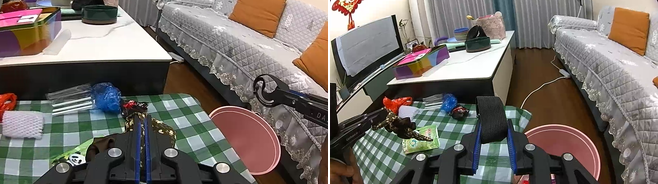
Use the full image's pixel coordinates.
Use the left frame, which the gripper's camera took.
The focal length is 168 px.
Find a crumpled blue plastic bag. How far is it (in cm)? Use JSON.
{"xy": [106, 96], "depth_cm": 33.3}
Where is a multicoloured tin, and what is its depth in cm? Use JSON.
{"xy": [16, 34], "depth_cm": 27.6}
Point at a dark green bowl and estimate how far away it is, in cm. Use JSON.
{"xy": [100, 14], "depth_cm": 55.7}
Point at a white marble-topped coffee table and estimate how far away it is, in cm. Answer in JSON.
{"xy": [94, 48], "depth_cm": 38.2}
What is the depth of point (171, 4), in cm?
159.3
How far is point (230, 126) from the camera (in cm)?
48.1
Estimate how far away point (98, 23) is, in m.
0.58
